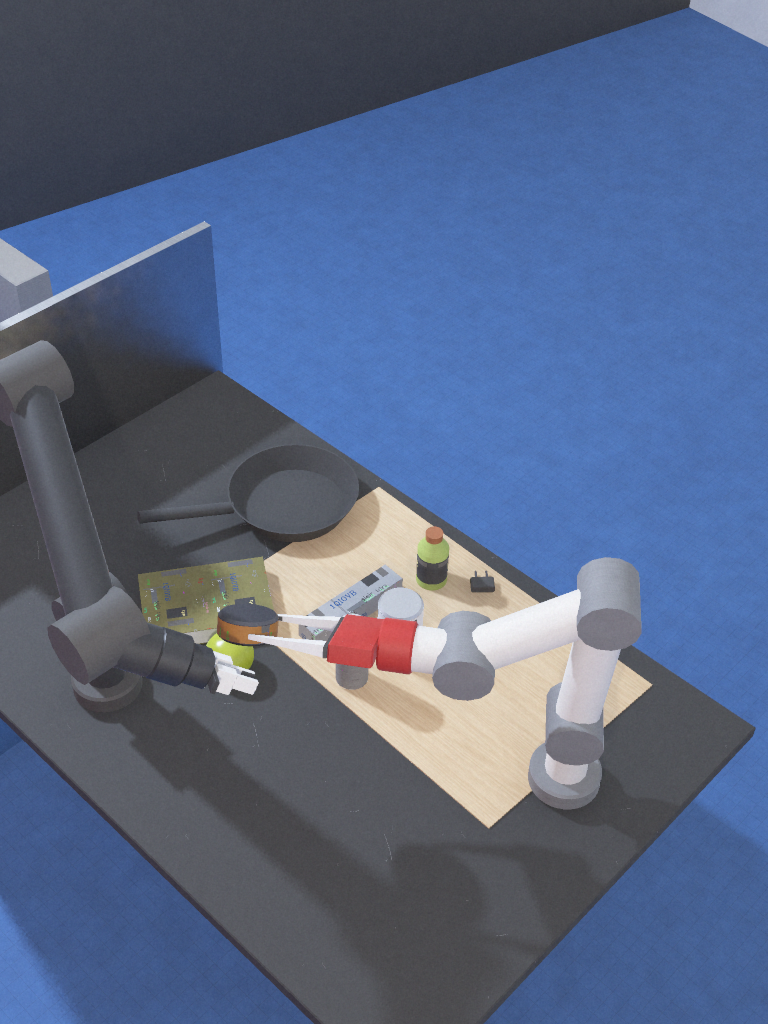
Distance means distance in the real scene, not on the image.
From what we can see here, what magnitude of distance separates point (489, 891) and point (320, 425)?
1.948 m

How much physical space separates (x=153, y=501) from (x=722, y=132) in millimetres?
3241

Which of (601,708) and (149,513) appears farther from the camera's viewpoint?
(149,513)

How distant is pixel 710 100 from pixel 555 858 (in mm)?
3869

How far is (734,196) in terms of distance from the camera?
456.4 centimetres

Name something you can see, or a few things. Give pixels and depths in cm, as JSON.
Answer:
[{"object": "bottle", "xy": [432, 560], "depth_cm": 226.4}, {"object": "box", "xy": [354, 601], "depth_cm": 224.2}]

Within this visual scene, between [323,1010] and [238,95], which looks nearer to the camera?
[323,1010]

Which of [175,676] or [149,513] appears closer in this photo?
[175,676]

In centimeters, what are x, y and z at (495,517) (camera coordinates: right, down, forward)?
(28.6, 1.4, 341.3)

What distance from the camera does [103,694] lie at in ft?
6.891

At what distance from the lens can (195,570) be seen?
2292 millimetres

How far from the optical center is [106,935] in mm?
2567

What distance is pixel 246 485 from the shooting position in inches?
97.62

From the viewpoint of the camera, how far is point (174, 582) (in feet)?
7.451

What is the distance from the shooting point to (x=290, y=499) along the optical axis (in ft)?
8.095

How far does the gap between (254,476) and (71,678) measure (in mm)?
560

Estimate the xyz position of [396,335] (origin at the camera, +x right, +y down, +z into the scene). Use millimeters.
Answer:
(37, -525, 3961)

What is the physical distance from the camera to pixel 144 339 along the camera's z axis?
2.542 meters
